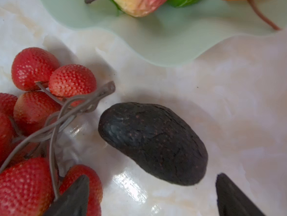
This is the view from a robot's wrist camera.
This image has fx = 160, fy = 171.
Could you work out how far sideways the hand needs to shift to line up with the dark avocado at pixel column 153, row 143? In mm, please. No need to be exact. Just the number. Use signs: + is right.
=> 3
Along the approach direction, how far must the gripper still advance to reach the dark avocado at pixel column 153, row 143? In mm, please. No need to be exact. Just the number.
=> 27
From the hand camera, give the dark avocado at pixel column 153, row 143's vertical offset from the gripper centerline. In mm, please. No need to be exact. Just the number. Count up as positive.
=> 2
